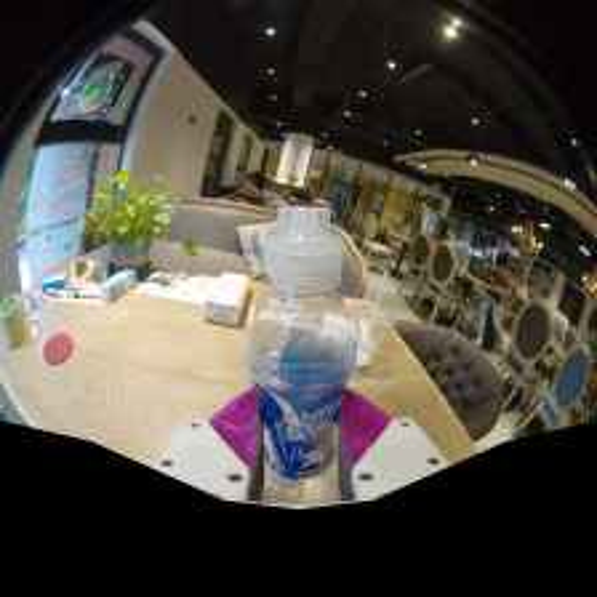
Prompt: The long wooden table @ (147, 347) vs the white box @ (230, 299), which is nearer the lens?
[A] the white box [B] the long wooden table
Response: B

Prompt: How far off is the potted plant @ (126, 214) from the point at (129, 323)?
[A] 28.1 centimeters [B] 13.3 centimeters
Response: A

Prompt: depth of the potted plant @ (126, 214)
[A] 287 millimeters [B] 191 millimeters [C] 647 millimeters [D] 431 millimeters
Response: D

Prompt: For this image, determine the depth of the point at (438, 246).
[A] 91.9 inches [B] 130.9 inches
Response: A

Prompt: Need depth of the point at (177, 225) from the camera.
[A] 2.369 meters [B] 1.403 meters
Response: B

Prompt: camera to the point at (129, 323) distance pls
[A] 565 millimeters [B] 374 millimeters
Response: B

